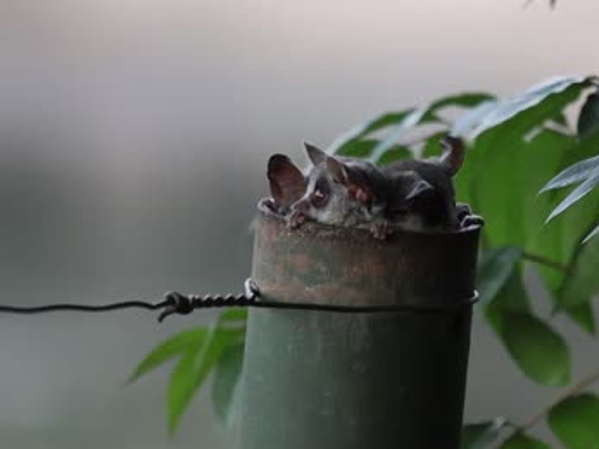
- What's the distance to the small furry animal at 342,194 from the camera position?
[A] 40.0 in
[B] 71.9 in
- A
